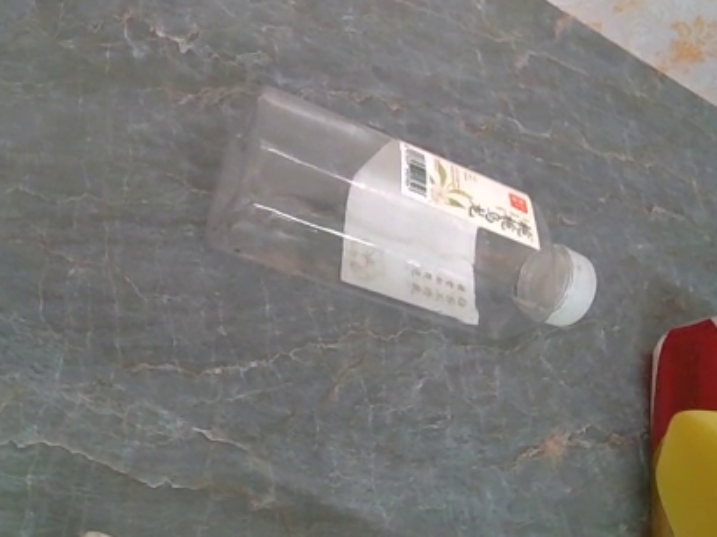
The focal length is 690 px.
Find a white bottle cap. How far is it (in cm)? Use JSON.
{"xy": [581, 290], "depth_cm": 34.1}
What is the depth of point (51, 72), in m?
0.31
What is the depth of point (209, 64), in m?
0.35
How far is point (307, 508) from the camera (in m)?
0.27
